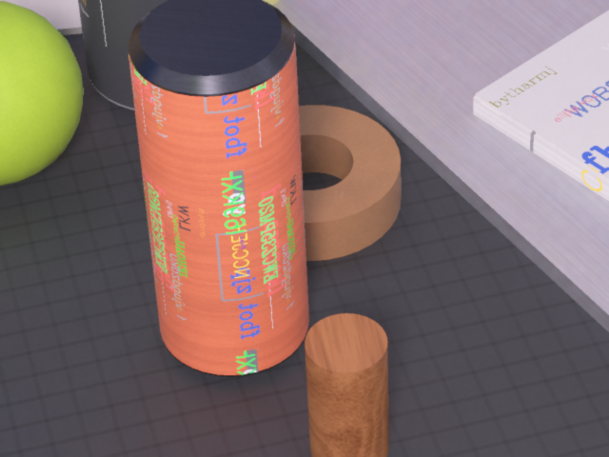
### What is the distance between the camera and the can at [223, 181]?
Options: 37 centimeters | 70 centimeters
70 centimeters

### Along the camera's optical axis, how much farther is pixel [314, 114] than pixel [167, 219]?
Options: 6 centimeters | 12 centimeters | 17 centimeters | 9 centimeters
12 centimeters

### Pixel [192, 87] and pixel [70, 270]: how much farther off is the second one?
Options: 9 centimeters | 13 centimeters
13 centimeters

